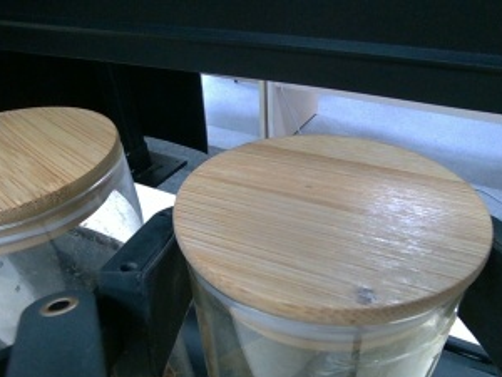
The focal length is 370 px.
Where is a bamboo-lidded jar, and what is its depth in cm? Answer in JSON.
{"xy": [332, 252], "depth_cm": 5.7}
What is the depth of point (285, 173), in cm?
7.4
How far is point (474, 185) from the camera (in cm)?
154.9
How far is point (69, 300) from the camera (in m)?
0.065
